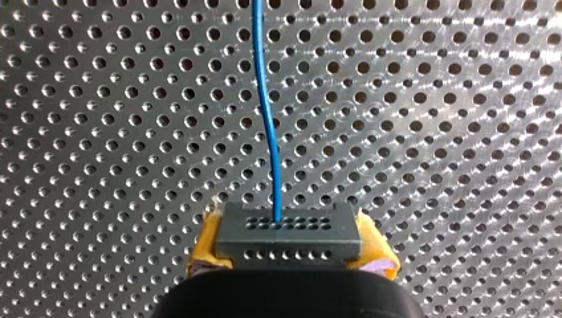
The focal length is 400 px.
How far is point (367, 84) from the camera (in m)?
0.273
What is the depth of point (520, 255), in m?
0.317
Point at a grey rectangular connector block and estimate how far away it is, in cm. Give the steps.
Position in the image: (313, 240)
Endpoints: (218, 235), (359, 235)
Span in the image = 359 − 218 = 141 px
Physical span ≈ 3.9 cm
Distance from the camera = focal length × physical span ÷ span in the image = 400 × 3.9 ÷ 141 = 11.1 cm
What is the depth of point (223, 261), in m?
0.112
